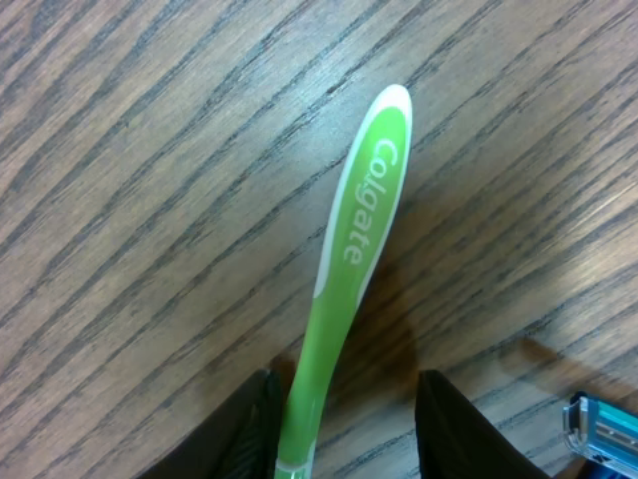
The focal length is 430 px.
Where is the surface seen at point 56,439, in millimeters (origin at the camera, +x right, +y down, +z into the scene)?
(-68, 52, 116)

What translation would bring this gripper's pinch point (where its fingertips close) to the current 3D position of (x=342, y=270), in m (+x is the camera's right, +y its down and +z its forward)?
(0.001, -0.027, 0.004)

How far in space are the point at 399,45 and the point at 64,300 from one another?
102mm

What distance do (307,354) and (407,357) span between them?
0.93 inches

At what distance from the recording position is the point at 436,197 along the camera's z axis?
9.7 cm

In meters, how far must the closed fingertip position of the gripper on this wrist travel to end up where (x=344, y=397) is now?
0.011

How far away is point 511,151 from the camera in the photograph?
0.308 feet

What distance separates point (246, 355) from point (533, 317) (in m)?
0.069

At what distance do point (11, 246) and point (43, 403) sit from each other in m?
0.041

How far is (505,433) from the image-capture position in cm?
10.1

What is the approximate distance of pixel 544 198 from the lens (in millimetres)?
94

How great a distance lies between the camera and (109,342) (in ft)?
0.363

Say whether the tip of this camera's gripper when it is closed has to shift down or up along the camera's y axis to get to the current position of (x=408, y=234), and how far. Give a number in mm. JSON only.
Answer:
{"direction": "up", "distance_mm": 35}

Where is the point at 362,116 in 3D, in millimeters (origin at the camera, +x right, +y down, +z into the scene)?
(10, -28, 97)

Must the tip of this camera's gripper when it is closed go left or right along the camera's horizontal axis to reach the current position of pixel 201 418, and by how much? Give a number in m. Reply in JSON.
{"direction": "left", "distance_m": 0.034}

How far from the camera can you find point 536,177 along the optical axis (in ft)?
0.308

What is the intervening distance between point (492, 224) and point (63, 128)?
104mm

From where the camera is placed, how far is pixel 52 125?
0.106m

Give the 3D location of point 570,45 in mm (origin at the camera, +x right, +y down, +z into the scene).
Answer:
(55, -42, 90)

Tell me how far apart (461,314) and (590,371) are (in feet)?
0.108

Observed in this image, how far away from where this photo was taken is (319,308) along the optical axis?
10.1cm

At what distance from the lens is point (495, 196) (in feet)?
0.313
